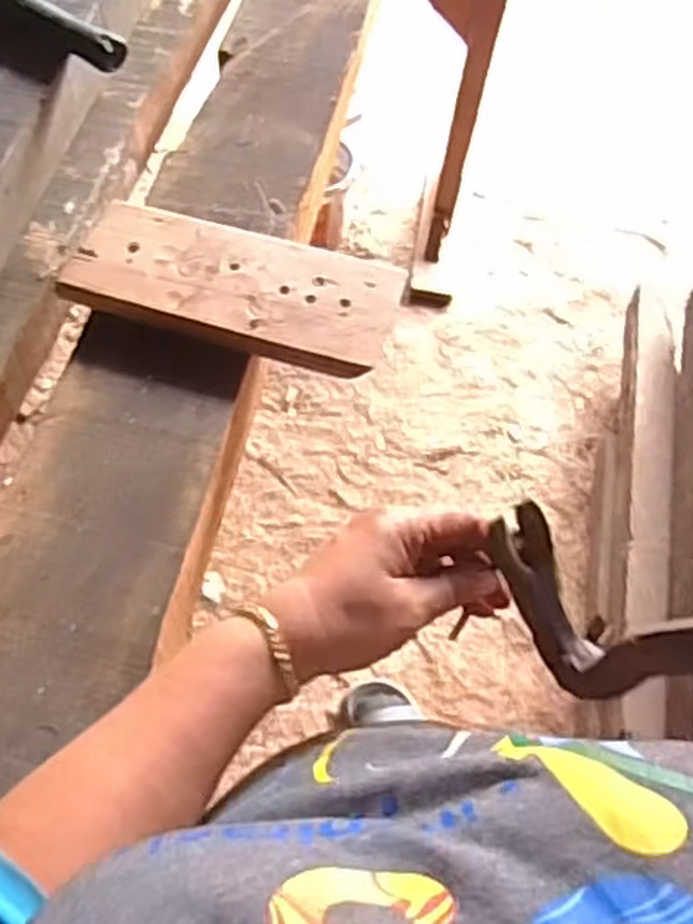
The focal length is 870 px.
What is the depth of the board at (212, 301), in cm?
67.0
